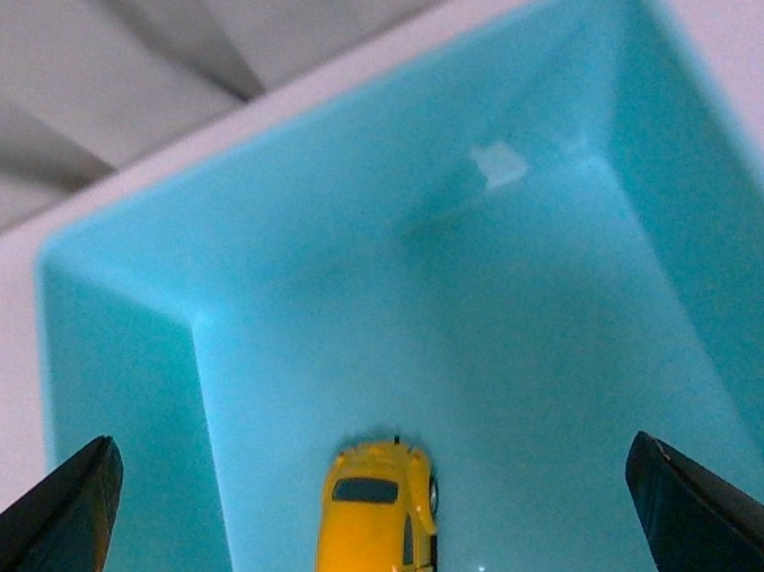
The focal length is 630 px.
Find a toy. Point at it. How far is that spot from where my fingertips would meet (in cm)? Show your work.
Where the fingertips would meet: pixel (362, 441), depth ≈ 10.2 cm
Toy: pixel (374, 558), depth ≈ 23.2 cm
Forward = object depth − fingertip depth = 23.2 − 10.2 = 13.0 cm
Right of the fingertips ≈ 1.6 cm
Down from the fingertips ≈ 7.1 cm
Distance = √(forward² + right² + down²) = √(13.0² + 1.6² + 7.1²) = 14.9 cm
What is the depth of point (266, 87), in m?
0.359
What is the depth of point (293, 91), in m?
0.357
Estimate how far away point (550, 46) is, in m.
0.214
